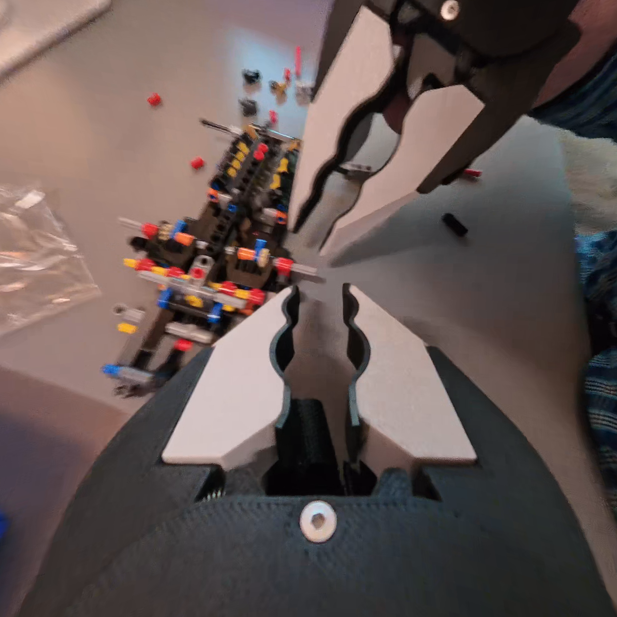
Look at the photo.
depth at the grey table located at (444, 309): 20 cm
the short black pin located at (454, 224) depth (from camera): 23 cm
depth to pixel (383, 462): 7 cm
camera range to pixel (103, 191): 22 cm
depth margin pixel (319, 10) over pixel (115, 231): 16 cm
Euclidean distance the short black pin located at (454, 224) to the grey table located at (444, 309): 8 cm
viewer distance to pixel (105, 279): 19 cm
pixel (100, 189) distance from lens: 22 cm
